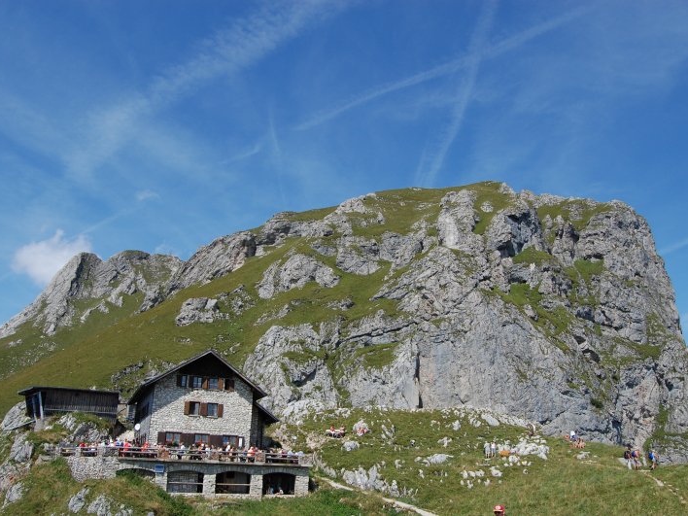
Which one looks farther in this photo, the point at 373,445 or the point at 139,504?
the point at 373,445

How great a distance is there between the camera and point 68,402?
62.9 meters

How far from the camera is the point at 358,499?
146ft

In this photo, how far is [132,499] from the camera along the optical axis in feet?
134

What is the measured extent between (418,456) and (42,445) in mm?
32790

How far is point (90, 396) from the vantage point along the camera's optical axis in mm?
64341

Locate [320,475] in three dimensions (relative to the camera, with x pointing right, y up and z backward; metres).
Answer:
(-2.11, -19.26, -54.18)

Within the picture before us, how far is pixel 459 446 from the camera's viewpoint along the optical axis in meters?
58.7

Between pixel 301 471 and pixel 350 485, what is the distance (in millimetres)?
5423

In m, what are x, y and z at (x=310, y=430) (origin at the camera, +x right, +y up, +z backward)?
(-3.50, -18.06, -63.89)

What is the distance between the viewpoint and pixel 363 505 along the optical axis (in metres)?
43.2

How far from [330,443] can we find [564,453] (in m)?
21.1

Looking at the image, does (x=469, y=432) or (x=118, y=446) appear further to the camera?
(x=469, y=432)

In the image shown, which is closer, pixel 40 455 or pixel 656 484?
pixel 656 484

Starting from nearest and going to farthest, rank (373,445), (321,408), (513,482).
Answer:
(513,482), (373,445), (321,408)

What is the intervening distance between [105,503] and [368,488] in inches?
820

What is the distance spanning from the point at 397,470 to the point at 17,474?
31.4 meters

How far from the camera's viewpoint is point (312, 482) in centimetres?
5071

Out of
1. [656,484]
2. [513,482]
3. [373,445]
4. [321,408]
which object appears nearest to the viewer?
[656,484]

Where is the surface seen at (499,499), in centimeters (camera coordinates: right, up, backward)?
(1066, -1657, -4210)

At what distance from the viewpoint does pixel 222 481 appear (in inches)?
1904

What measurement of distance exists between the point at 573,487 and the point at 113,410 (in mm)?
47492

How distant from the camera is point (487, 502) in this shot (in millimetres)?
42369
